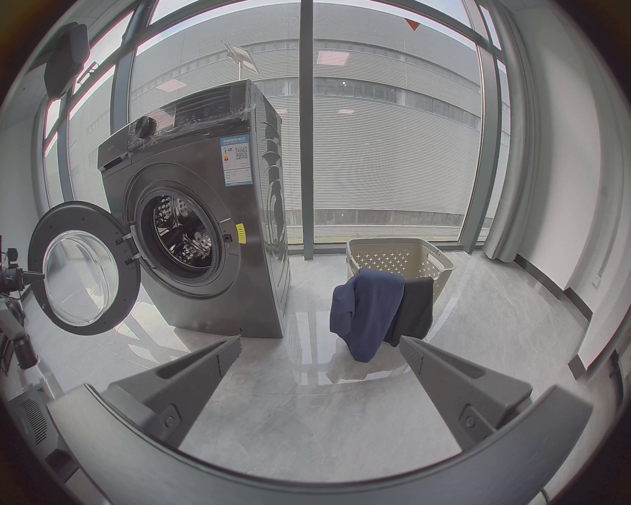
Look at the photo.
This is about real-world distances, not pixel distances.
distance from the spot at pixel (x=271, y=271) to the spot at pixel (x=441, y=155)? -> 146.0 cm
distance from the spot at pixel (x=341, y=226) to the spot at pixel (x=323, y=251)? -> 24.0 cm
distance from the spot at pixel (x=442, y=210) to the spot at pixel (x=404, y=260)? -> 93.2 cm
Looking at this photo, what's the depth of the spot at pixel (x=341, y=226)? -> 128.2 cm
